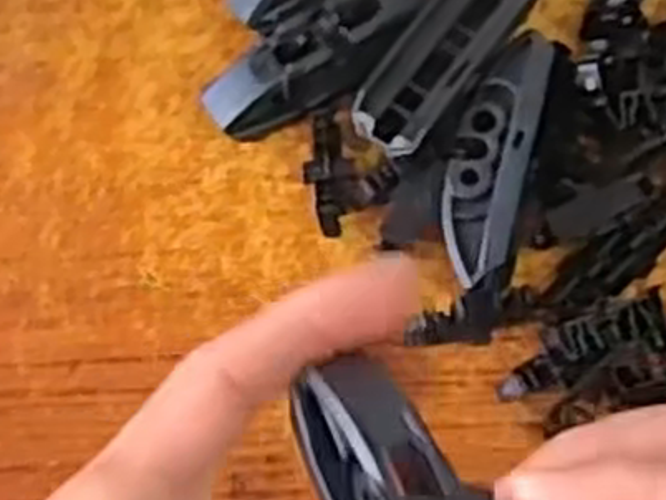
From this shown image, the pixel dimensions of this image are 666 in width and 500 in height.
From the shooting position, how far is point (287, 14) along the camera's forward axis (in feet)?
1.129

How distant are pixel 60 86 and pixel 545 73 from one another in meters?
0.132

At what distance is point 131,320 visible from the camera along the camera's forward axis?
329mm

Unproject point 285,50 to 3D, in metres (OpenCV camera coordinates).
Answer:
(-0.013, -0.053, 0.337)

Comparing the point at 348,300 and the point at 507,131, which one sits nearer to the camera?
the point at 348,300

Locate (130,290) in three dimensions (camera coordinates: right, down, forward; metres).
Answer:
(-0.054, 0.011, 0.331)

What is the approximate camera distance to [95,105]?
0.348 meters

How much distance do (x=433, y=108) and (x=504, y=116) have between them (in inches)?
0.72

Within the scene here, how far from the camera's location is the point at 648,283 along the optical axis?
0.336m

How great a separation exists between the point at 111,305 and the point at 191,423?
10.8cm

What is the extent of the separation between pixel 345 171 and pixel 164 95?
55 millimetres

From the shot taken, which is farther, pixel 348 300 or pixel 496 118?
pixel 496 118

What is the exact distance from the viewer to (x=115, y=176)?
1.120 feet

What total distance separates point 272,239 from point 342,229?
1.9 centimetres

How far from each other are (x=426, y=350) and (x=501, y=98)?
68 mm

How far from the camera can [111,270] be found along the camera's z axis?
1.091 ft

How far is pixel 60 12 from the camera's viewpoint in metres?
0.356

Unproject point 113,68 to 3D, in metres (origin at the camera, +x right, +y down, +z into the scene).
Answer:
(-0.061, -0.051, 0.352)

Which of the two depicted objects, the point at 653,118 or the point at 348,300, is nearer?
the point at 348,300

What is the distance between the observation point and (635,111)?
335 mm

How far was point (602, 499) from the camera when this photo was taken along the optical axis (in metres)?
0.206
